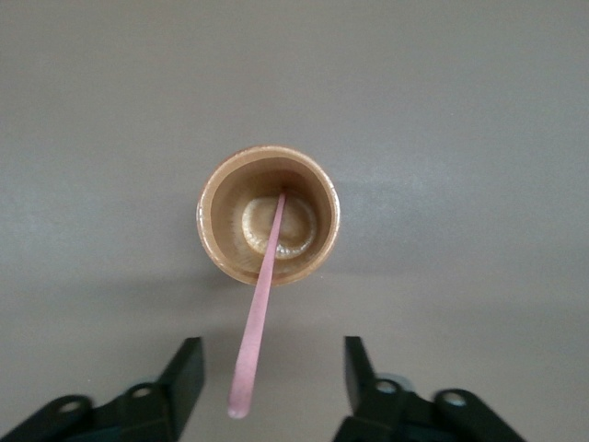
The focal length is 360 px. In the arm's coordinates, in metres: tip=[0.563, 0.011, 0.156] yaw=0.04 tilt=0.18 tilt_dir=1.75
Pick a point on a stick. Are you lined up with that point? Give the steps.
Stick: at (258, 308)
Going straight down, the gripper lands at: (273, 352)
Error right in the image ≈ -0.005 m
Error up in the image ≈ 0.023 m
Image right, in the arm's axes = (cos(yaw), sin(yaw)) = (cos(0.04), sin(0.04)) = (0.999, 0.040)
Image up, in the arm's axes = (-sin(yaw), cos(yaw)) = (-0.040, 0.999)
Move = error right × image right + error up × image up = -0.005 × (0.999, 0.040) + 0.023 × (-0.040, 0.999) = (-0.006, 0.023) m
New position = tip + move = (0.563, 0.011) + (-0.006, 0.023) = (0.557, 0.034) m
Distance to move = √((-0.006)² + 0.023²) = 0.024 m
Lined up (within 0.02 m)? 0.024 ≥ 0.02, so no
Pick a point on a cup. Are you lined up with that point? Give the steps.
Cup: at (326, 241)
Going straight down, the gripper lands at: (273, 352)
Error right in the image ≈ 0.027 m
Error up in the image ≈ 0.051 m
Image right, in the arm's axes = (cos(yaw), sin(yaw)) = (cos(0.04), sin(0.04)) = (0.999, 0.040)
Image up, in the arm's axes = (-sin(yaw), cos(yaw)) = (-0.040, 0.999)
Move = error right × image right + error up × image up = 0.027 × (0.999, 0.040) + 0.051 × (-0.040, 0.999) = (0.025, 0.052) m
New position = tip + move = (0.563, 0.011) + (0.025, 0.052) = (0.588, 0.063) m
Distance to move = √(0.025² + 0.052²) = 0.058 m
Lined up (within 0.02 m)? 0.058 ≥ 0.02, so no
